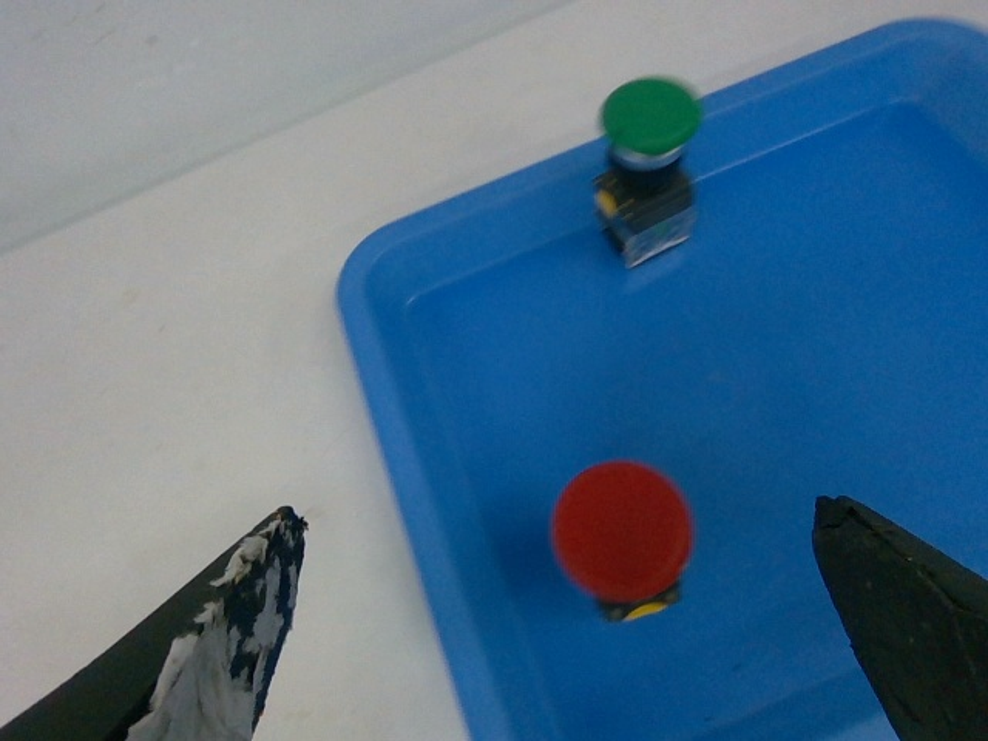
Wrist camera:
Q: is the red cap at (622, 525) thinner than 90mm across
Return a boolean.
A: true
Q: How wide does the hand have to open to take the green button at (650, 116) in millimetres? Leave out the unit.
A: 36
